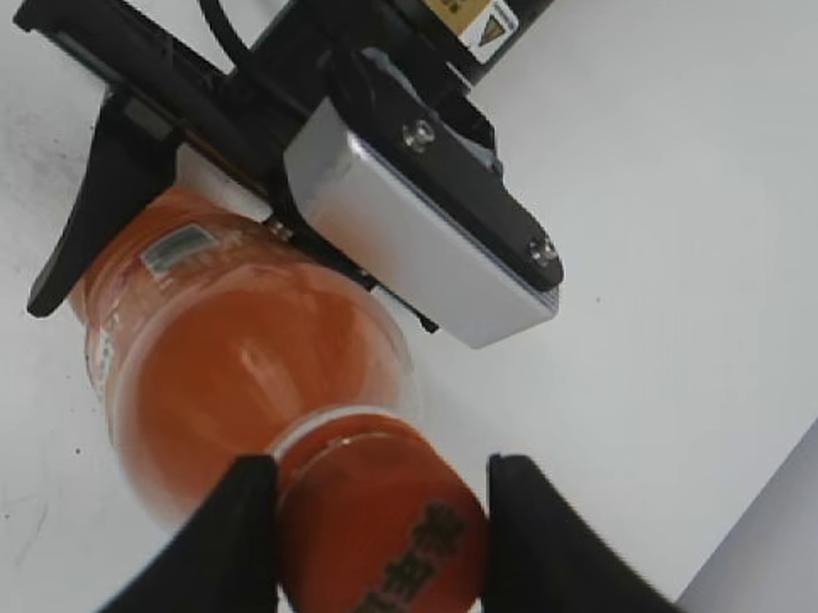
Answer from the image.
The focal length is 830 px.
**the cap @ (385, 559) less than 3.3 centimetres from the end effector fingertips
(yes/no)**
yes

